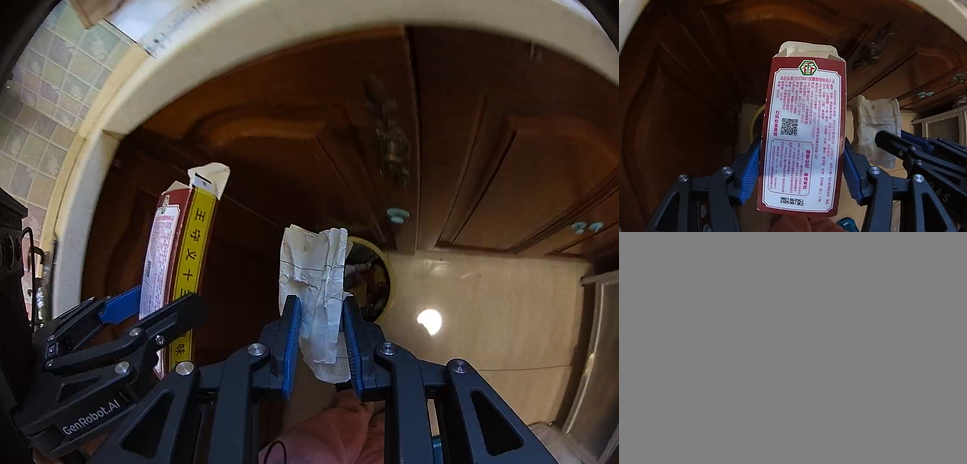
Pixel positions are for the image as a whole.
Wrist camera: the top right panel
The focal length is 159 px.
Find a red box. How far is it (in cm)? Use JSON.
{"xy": [804, 136], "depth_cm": 10.1}
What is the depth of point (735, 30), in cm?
21.4
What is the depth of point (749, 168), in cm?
8.3
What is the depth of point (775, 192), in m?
0.092
